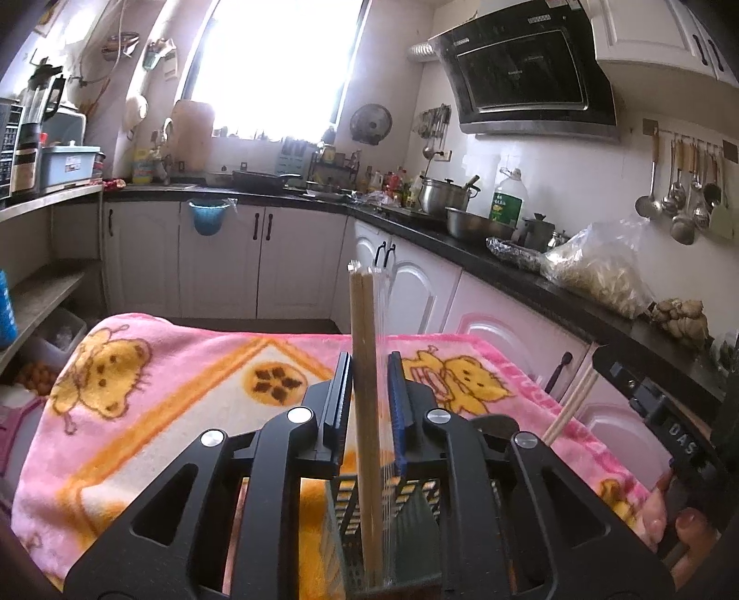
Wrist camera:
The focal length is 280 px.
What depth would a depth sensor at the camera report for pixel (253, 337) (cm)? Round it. 45
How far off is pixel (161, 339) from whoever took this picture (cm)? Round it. 36
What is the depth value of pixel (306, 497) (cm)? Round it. 20
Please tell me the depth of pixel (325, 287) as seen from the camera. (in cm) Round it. 149
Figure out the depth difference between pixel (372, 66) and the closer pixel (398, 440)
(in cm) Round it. 148
